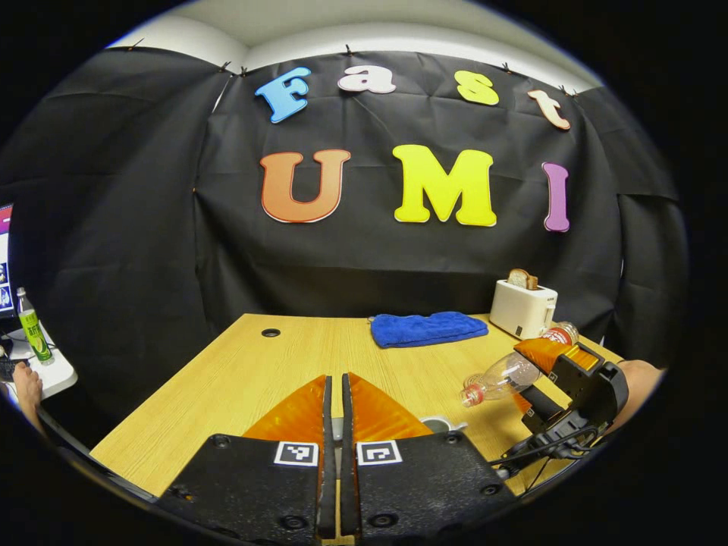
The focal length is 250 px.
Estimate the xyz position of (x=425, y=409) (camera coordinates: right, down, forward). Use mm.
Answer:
(108, 251, 330)

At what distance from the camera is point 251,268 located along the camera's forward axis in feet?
2.41

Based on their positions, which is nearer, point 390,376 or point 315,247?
point 390,376

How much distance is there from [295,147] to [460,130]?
0.58 meters

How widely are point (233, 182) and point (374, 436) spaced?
890 mm

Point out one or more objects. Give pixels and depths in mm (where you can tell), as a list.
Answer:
- white toaster (522,307): 559 mm
- green bottle (33,326)
- wooden table (234,379): 364 mm
- blue towel (428,328): 620 mm

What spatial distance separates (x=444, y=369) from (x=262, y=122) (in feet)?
3.52

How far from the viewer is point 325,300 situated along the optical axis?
753 millimetres

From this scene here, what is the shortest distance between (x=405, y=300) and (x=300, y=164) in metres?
0.61

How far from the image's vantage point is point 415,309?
753 mm

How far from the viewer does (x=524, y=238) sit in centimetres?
69.3

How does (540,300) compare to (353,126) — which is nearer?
(540,300)

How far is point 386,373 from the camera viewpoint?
0.45 m

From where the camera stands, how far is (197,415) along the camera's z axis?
24.1cm

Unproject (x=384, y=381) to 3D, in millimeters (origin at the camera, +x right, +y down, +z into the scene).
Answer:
(43, 232, 419)

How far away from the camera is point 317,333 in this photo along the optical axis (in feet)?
2.06

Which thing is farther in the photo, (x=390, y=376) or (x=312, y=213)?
(x=312, y=213)

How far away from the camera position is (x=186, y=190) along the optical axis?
2.098 ft
